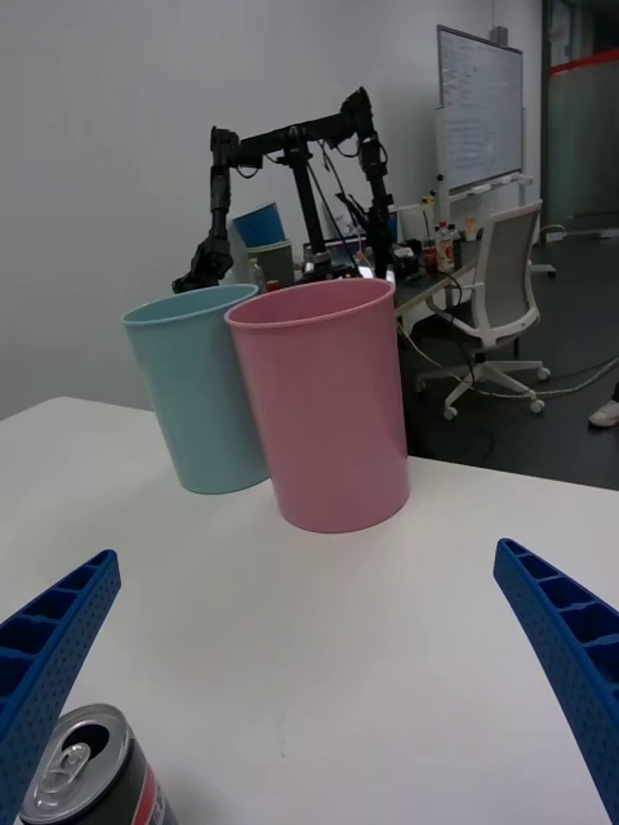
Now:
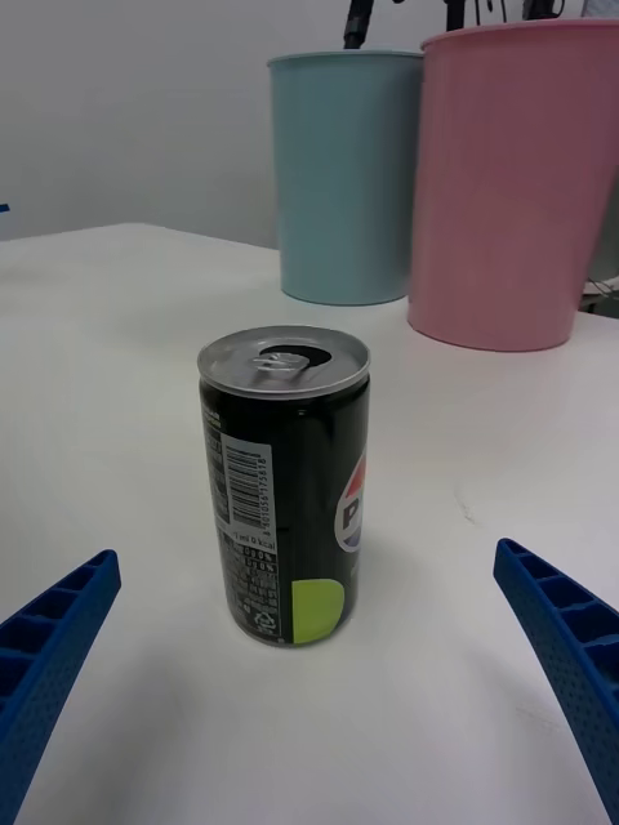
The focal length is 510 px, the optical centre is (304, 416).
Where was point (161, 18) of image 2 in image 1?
[61, 190]
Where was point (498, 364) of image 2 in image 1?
[342, 550]
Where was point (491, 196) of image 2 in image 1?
[300, 429]
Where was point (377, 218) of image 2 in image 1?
[235, 423]
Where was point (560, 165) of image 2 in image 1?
[342, 403]
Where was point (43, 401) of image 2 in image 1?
out of view
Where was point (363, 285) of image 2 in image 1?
[239, 474]
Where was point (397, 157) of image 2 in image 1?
[239, 376]
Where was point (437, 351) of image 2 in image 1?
[296, 542]
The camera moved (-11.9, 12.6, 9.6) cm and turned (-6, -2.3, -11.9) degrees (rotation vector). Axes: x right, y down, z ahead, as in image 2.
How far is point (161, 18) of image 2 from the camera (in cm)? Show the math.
In image 1: (61, 190)
Lens distortion: too large to triangulate
Estimated depth ≈ 145.1 cm
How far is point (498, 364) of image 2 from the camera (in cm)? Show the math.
In image 1: (342, 550)
Lens distortion: small
Without the rotation = (342, 550) rotated by (6, 2.3, 11.9) degrees = (339, 502)
Disparity in x = 339 - 498 = -159 px
Pixels from centre = 339 - 304 = 35 px
Depth = (focal length × move right - pixels from centre × move ahead) / disparity = (510 × (-11.9) - 35 × 9.6) / (-159) = (-6069 - 336) / (-159) = -6405 / (-159) = 40.3 cm
